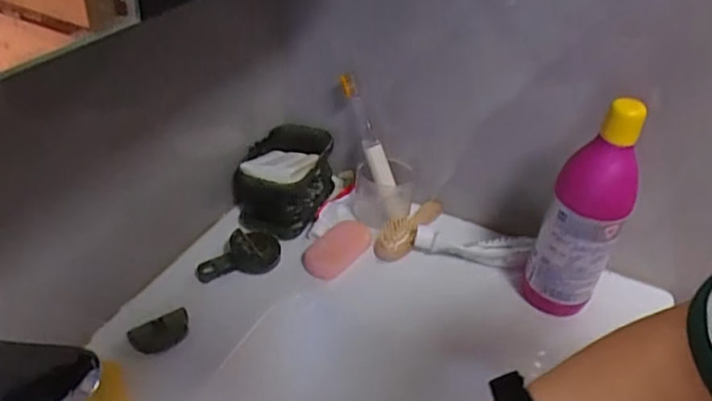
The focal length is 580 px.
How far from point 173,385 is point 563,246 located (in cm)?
39.0

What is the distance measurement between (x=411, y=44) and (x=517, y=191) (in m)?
0.226

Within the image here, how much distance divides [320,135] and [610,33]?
360mm

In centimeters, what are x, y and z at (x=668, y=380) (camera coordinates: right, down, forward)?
(18.1, 10.5, 33.4)

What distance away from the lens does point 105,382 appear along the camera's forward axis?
499 mm

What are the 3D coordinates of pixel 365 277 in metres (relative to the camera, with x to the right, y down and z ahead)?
(0.010, 0.086, 0.647)

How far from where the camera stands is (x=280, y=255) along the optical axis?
65.7 cm

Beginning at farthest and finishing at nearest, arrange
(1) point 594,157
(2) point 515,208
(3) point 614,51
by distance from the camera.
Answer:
(2) point 515,208 → (3) point 614,51 → (1) point 594,157

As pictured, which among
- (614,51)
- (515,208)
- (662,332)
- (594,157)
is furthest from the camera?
(515,208)

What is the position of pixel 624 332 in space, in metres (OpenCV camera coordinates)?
(0.171, 0.085, 0.367)

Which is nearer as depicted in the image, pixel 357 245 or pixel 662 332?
pixel 662 332

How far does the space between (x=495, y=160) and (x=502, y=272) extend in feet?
0.441

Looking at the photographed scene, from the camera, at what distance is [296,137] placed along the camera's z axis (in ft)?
2.473

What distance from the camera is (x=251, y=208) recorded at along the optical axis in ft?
2.314

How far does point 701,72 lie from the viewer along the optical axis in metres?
0.532

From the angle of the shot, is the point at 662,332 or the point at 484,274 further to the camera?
the point at 484,274

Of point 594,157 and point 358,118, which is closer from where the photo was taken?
point 594,157

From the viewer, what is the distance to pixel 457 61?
70.6 centimetres

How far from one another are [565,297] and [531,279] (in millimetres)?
38

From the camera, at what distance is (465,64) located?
71.1 centimetres

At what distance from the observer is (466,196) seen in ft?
2.387

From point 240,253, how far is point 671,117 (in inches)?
18.36

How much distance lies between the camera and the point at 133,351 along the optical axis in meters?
0.540
